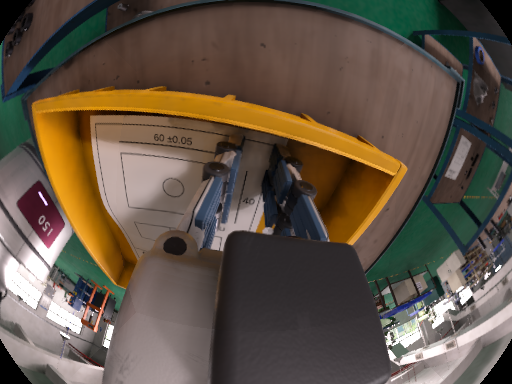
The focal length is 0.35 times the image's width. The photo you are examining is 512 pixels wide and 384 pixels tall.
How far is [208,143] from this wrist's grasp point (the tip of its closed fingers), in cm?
5.0

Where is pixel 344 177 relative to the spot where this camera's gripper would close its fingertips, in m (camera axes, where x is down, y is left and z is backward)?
(0.001, -0.095, -0.022)

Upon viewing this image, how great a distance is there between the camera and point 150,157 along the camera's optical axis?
15.8 cm

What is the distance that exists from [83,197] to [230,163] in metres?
0.230

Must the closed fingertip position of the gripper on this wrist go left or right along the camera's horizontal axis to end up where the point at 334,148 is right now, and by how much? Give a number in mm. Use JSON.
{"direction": "right", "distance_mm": 47}

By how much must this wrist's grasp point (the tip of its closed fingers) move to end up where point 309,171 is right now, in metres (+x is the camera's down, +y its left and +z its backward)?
(-0.005, -0.056, -0.023)

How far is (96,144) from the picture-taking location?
134mm

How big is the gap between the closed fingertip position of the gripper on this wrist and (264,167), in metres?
0.024

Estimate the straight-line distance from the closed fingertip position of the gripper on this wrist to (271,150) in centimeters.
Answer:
2.9

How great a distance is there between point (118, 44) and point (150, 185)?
0.159 metres

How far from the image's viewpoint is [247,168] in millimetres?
170

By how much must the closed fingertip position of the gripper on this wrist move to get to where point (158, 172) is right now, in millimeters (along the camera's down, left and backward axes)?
(-5, 102, -20)

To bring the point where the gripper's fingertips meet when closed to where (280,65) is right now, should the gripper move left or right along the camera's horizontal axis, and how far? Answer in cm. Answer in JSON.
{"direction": "right", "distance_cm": 2.2}

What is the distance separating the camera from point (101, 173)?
15.3cm

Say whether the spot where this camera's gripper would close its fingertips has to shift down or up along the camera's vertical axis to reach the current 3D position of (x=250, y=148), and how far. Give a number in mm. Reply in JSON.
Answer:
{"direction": "up", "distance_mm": 23}

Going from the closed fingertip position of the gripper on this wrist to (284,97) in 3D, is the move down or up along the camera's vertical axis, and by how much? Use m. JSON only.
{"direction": "up", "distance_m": 0.063}

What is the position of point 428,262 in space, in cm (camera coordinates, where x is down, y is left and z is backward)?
(179.2, -438.4, -273.0)

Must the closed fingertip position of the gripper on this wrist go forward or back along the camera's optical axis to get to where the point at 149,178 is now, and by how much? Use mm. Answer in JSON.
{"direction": "forward", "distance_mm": 22}

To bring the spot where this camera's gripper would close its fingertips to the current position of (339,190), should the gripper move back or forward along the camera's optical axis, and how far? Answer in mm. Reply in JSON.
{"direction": "forward", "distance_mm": 27}

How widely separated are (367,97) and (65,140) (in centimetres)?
32.4
